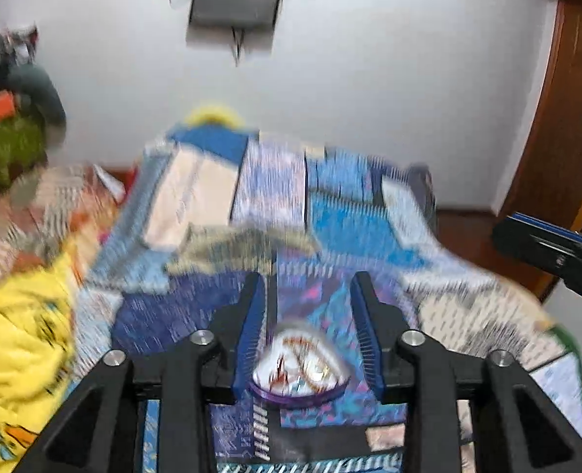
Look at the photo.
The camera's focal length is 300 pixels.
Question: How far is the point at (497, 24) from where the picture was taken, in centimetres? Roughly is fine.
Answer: 116 cm

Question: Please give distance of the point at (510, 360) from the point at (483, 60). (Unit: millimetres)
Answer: 1980 mm

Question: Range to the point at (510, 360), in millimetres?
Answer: 62 mm

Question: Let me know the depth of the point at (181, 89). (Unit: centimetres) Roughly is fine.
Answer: 125 cm

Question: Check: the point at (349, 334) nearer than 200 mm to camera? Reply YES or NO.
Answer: NO

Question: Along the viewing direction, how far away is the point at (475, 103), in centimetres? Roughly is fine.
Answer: 148 cm

